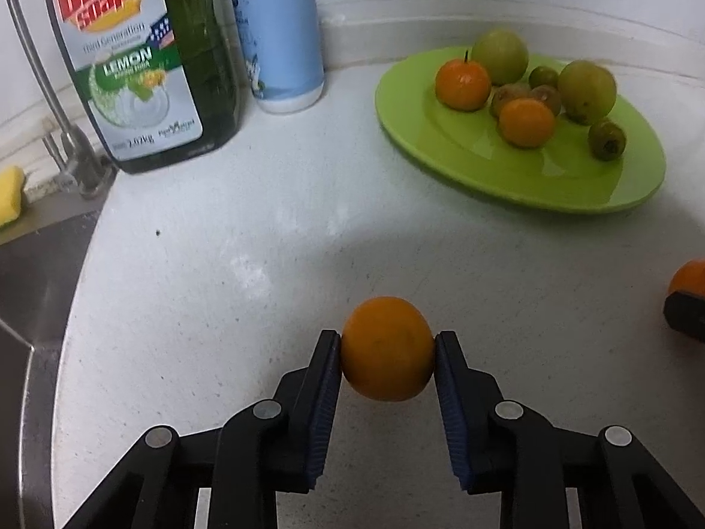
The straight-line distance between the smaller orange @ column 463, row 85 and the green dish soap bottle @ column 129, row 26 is 8.9 inches.
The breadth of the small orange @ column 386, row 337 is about 1.1 inches.
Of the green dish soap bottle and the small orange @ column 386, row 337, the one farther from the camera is the green dish soap bottle.
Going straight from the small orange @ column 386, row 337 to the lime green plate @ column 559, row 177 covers 6.5 inches.
